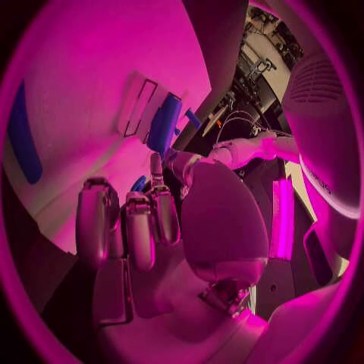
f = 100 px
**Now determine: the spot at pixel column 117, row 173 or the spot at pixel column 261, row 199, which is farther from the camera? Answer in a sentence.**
The spot at pixel column 261, row 199 lies farther out.

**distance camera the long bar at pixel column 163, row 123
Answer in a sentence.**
It's roughly 4.5 inches from the lens.

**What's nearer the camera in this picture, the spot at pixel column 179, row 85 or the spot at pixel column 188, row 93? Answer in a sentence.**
The spot at pixel column 179, row 85 is closest.

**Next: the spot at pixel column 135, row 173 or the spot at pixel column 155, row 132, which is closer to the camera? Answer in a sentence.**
Pretty sure it's the spot at pixel column 155, row 132.

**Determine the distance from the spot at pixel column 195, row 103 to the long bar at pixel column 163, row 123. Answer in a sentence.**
The distance is about 7.2 inches.

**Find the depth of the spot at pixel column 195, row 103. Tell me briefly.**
9.6 inches or so.

